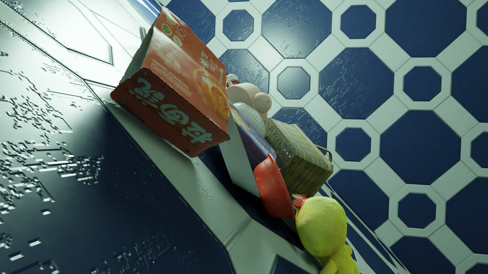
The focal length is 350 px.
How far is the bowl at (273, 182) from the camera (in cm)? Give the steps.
Edges: (267, 153), (292, 219)
True span ≈ 13.0 cm
Span in pixels = √((292 - 267)² + (219 - 153)²) = 71 px
Depth = focal length · true span / span in pixels = 350 · 13.0 / 71 = 64.1 cm
